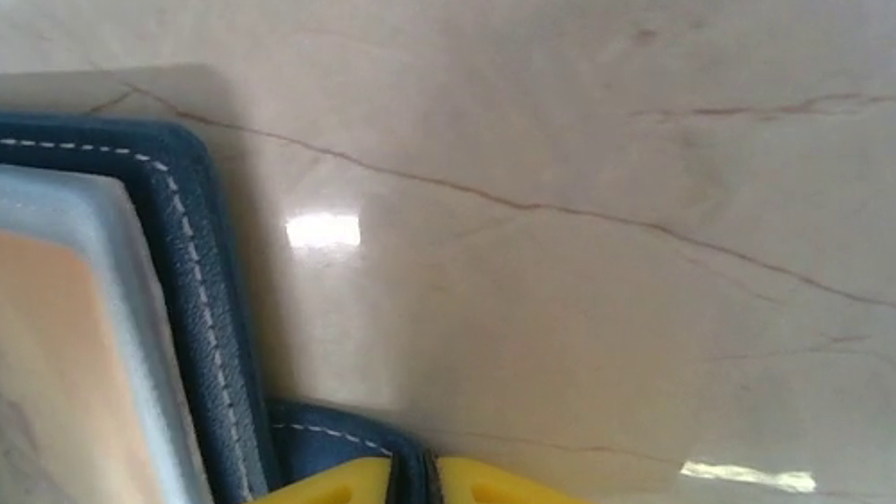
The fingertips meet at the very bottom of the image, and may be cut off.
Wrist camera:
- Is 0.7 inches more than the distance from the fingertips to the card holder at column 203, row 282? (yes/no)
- no
